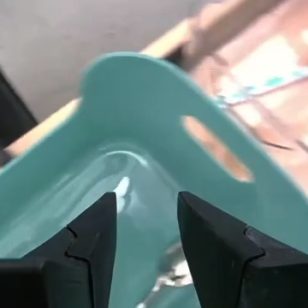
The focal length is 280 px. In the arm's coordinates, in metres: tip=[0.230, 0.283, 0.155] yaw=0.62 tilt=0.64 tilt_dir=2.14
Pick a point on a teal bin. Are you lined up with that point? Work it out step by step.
Teal bin: pixel (223, 121)
Going straight down, the gripper lands at: (127, 224)
Gap right in the image ≈ 0.050 m
Gap up in the image ≈ 0.053 m
Image right, in the arm's axes = (cos(yaw), sin(yaw)) = (cos(0.62), sin(0.62)) = (0.814, 0.581)
Image up, in the arm's axes = (-sin(yaw), cos(yaw)) = (-0.581, 0.814)
Move = gap right * image right + gap up * image up = 0.050 * (0.814, 0.581) + 0.053 * (-0.581, 0.814) = (0.010, 0.072) m
New position = tip + move = (0.230, 0.283) + (0.010, 0.072) = (0.240, 0.355) m
Length of the move = sqrt(0.010^2 + 0.072^2) = 0.073 m
Lined up (within 0.02 m)? 0.073 >= 0.02, so no
